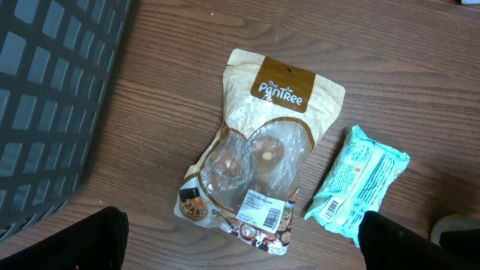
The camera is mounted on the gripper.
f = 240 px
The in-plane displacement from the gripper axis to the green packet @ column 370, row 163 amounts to 152 mm right and 82 mm down.
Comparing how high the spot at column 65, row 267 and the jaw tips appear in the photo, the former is lower.
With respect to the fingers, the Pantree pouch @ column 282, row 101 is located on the right.
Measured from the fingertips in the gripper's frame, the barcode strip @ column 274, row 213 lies 38 mm right, 129 mm down and 139 mm forward.
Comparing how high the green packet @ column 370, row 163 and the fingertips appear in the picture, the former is higher.
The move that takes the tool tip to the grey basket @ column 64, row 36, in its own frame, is 141 mm left, 59 mm up and 136 mm forward.
